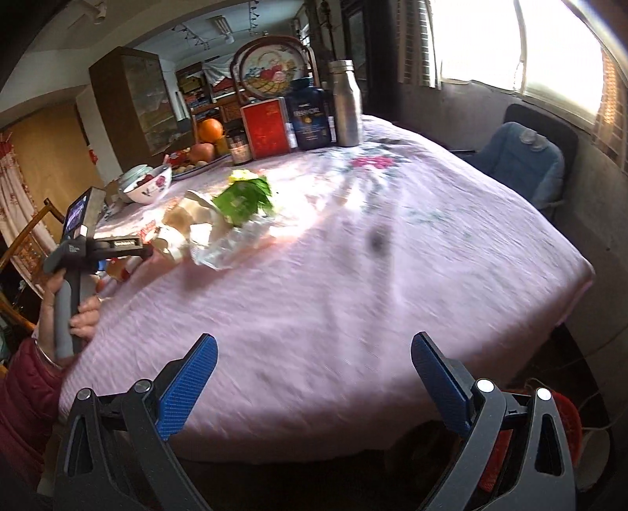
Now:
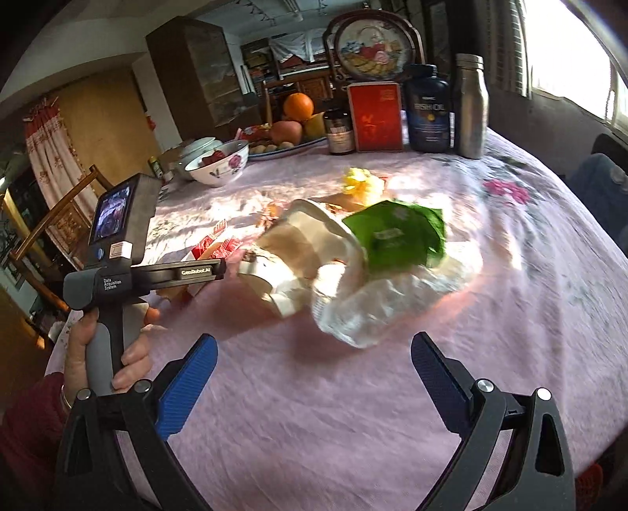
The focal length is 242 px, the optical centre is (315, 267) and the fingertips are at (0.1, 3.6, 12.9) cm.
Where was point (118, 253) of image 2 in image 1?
[78, 233]
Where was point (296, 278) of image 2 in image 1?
[185, 239]
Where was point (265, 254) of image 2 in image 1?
[166, 227]
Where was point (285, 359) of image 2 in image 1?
[178, 290]
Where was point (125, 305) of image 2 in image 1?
[82, 272]
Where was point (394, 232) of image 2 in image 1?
[241, 198]
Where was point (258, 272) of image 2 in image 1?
[160, 236]
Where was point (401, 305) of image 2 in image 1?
[239, 238]
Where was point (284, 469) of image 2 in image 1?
[170, 350]
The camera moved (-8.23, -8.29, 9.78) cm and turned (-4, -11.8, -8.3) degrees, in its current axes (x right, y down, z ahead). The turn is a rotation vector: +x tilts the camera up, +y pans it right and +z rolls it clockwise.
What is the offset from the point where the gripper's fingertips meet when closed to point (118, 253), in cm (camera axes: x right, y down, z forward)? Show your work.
Match in image 1: (78, 233)
Lens distortion: too large to triangulate
Depth by eye ~ 12.9 cm
Right of the camera ~ -13.9 cm
Down from the camera ~ -1.0 cm
From the fingertips = (right, down, depth) - fingertips = (-13.9, -1.0, 12.9) - (0.1, 3.6, 12.9) = (-14.0, -4.6, 0.0) cm
Is that point where the fingertips would close? no
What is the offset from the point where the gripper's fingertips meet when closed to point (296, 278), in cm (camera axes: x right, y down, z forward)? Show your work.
Match in image 1: (185, 239)
Lens distortion: too large to triangulate
Depth by eye ~ 19.3 cm
Right of the camera = (x - centre x) * depth / focal length = (296 - 315) * 19.3 / 242 = -1.5 cm
Down from the camera = (y - centre y) * depth / focal length = (278 - 267) * 19.3 / 242 = 0.9 cm
From the fingertips = (right, down, depth) - fingertips = (-1.5, 0.9, 19.3) - (0.1, 3.6, 12.9) = (-1.6, -2.7, 6.4) cm
Is that point where the fingertips would close? no
